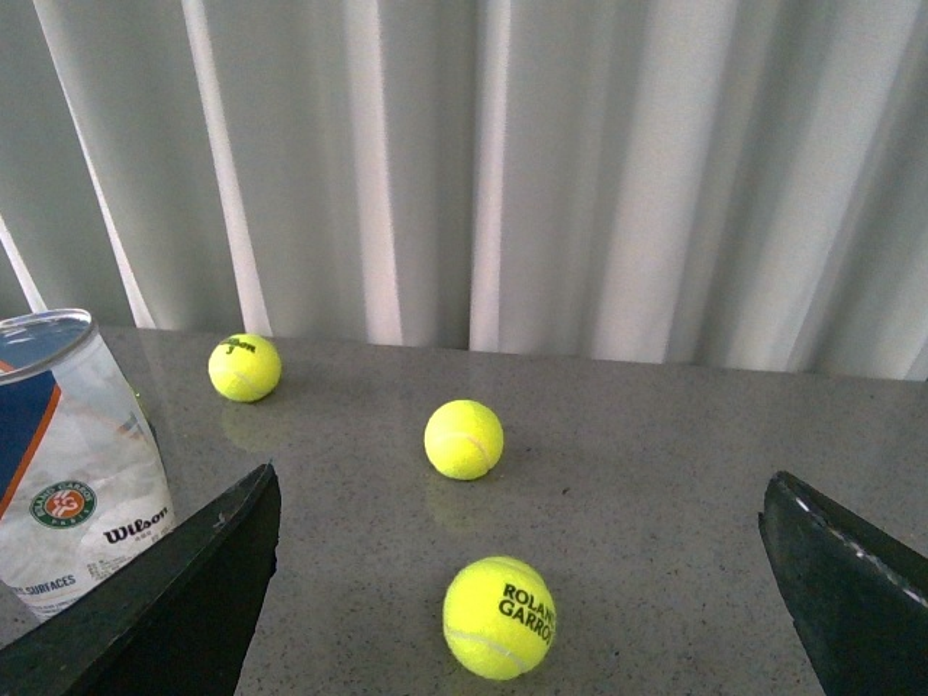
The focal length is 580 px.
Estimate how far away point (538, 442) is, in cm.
54.8
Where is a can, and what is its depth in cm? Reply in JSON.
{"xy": [84, 496], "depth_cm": 28.0}
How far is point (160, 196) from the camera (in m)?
0.653
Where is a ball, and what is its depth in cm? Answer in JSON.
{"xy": [500, 616], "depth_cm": 31.8}
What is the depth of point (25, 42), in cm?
57.5
